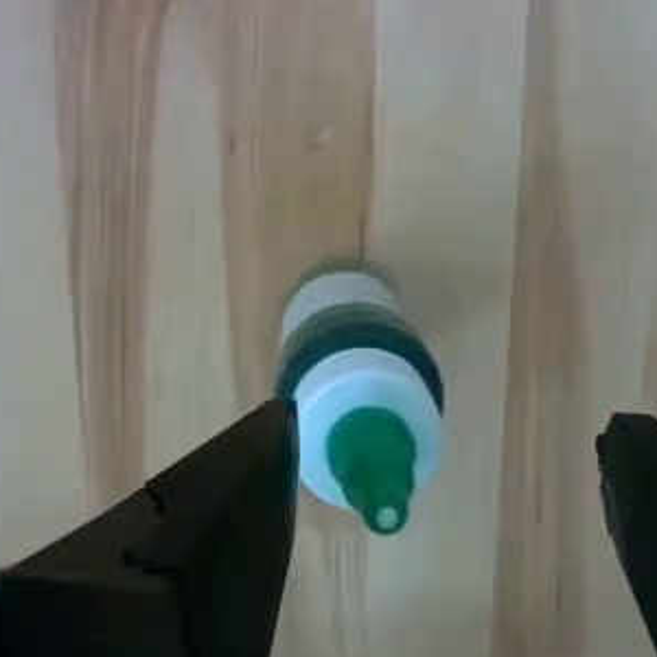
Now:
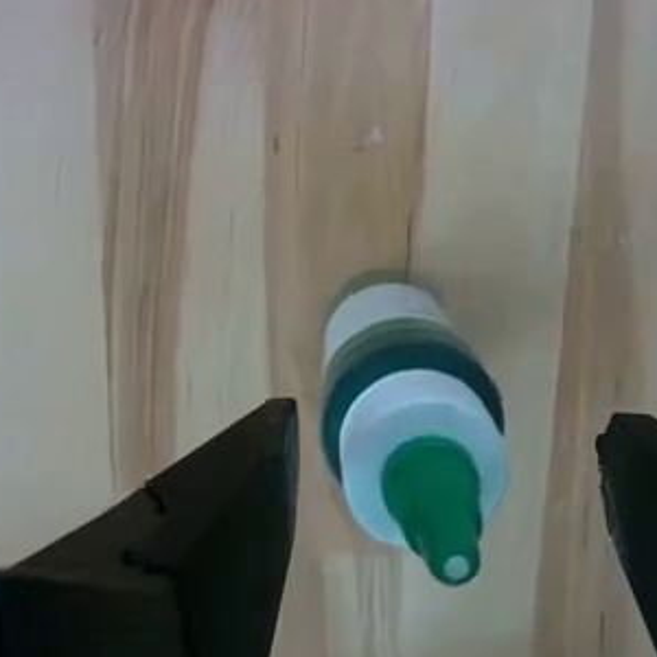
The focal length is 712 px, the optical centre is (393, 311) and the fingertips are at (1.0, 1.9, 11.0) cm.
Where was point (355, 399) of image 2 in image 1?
[304, 375]
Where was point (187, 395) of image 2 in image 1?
[155, 386]
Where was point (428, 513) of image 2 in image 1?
[365, 473]
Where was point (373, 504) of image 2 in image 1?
[319, 468]
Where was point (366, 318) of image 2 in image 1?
[318, 303]
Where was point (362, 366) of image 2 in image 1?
[311, 346]
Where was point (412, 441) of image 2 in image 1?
[355, 411]
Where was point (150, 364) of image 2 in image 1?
[118, 358]
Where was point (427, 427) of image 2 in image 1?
[368, 398]
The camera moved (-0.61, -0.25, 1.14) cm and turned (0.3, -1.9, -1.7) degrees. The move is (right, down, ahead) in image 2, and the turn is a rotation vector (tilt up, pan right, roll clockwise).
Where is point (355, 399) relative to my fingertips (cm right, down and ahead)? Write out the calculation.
In image 1: (304, 375)
Lens distortion: small
With the camera's turn undone = (304, 375) rotated by (-0.3, 1.9, 1.7) degrees = (326, 376)
Disparity in x = 326 - 355 = -29 px
Pixels from centre = 326 - 393 = -67 px
Depth = (focal length * move right - pixels from centre * move ahead) / disparity = (712 * (-0.61) - (-67) * 1.14) / (-29) = (-434.32 - (-76.38)) / (-29) = -357.94 / (-29) = 12.3 cm
Right of the camera = (x - centre x) * depth / focal length = (355 - 393) * 12.3 / 712 = -0.7 cm
Down from the camera = (y - centre y) * depth / focal length = (399 - 311) * 12.3 / 712 = 1.5 cm
From the fingertips = (right, down, depth) - fingertips = (-0.7, 1.5, 12.3) - (1.0, 1.9, 11.0) = (-1.7, -0.4, 1.3) cm
Would the fingertips close on that exact spot? maybe
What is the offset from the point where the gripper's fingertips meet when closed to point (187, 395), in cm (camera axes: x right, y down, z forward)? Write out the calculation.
In image 1: (155, 386)
Lens distortion: small
With the camera's turn undone = (155, 386) rotated by (-0.3, 1.9, 1.7) degrees = (179, 382)
Disparity in y = 382 - 395 = -13 px
Pixels from centre = 382 - 311 = 71 px
Depth = (focal length * move down - pixels from centre * move ahead) / disparity = (712 * (-0.25) - 71 * 1.14) / (-13) = (-178 - 80.94) / (-13) = -258.94 / (-13) = 19.9 cm
Right of the camera = (x - centre x) * depth / focal length = (187 - 393) * 19.9 / 712 = -5.8 cm
Down from the camera = (y - centre y) * depth / focal length = (395 - 311) * 19.9 / 712 = 2.3 cm
From the fingertips = (right, down, depth) - fingertips = (-5.8, 2.3, 19.9) - (1.0, 1.9, 11.0) = (-6.8, 0.4, 8.9) cm
Would the fingertips close on that exact spot? no
